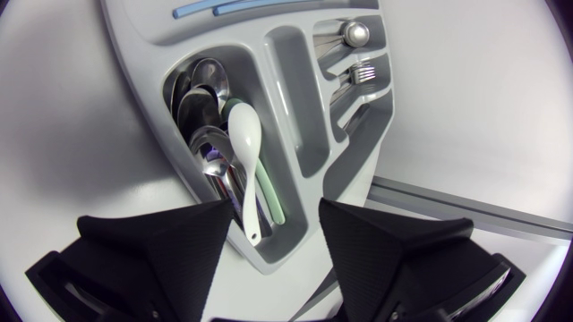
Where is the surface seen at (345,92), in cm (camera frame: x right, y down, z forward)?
(9.7, -8.4, 27.6)

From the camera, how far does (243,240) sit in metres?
0.143

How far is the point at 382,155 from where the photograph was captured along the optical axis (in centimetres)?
71.3

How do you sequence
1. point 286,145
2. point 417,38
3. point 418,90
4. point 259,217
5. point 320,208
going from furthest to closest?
point 418,90, point 417,38, point 259,217, point 286,145, point 320,208

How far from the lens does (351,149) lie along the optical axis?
0.277 m

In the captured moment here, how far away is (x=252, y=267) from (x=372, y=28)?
391mm

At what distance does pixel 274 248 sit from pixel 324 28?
263 mm

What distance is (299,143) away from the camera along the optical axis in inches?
7.81

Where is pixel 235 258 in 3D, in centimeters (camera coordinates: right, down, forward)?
(-4.3, 10.9, 18.1)

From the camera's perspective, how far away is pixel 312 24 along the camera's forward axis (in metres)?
0.136

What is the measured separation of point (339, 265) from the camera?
0.278 feet

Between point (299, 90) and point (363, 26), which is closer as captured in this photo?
point (299, 90)

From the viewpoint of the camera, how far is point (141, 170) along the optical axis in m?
0.107

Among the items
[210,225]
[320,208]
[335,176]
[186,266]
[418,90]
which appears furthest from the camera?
[418,90]

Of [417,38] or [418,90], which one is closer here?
[417,38]

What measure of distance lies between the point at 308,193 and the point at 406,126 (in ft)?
1.918

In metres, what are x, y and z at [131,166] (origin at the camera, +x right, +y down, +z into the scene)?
(-0.091, 0.010, 0.102)

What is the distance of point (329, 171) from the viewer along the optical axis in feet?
0.807

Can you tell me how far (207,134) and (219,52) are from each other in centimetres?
5.0

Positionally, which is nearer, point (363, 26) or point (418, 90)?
point (363, 26)

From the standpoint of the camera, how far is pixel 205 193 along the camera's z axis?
0.369 feet

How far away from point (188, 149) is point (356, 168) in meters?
0.216

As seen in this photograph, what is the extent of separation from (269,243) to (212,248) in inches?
4.70
